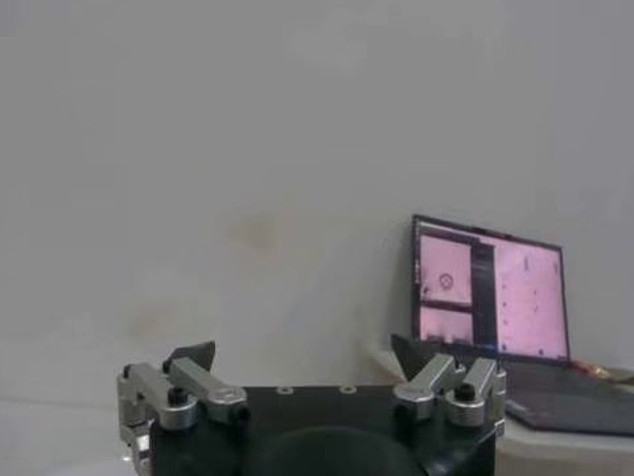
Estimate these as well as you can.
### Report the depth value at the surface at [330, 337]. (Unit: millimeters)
796

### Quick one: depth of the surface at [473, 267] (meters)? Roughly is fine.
0.84

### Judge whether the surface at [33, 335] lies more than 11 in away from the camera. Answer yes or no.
yes

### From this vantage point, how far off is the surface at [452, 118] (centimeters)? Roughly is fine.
87

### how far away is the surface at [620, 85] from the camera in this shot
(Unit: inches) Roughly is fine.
40

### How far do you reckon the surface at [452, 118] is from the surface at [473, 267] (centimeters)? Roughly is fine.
29

